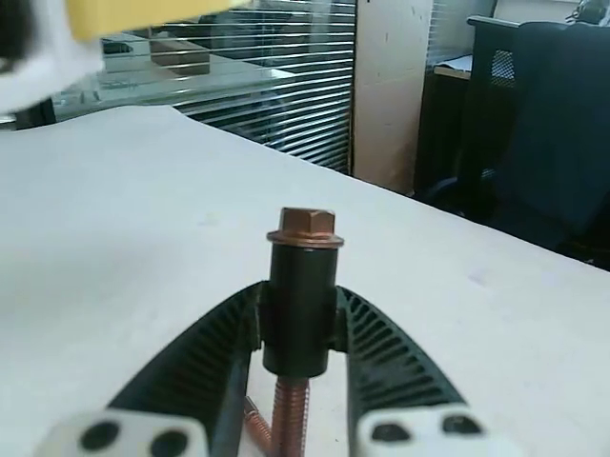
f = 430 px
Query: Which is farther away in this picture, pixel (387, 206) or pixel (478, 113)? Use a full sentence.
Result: Of pixel (387, 206) and pixel (478, 113), the more distant from the viewpoint is pixel (478, 113).
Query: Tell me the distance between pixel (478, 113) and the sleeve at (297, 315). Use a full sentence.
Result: Measured point to point, pixel (478, 113) and the sleeve at (297, 315) are 22.9 inches apart.
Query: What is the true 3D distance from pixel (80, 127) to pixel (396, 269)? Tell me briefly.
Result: Straight-line distance, pixel (80, 127) to pixel (396, 269): 22.4 inches.
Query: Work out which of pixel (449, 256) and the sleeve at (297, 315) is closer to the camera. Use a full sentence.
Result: For pixel (449, 256) versus the sleeve at (297, 315), closer to the camera is the sleeve at (297, 315).
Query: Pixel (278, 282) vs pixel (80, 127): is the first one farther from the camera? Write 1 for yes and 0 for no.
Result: 0
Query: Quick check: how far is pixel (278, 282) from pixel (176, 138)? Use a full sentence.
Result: As the crow flies, pixel (278, 282) to pixel (176, 138) is 23.7 inches.
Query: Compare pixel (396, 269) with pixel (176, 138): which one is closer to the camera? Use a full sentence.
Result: Between pixel (396, 269) and pixel (176, 138), the one closer to the camera is pixel (396, 269).
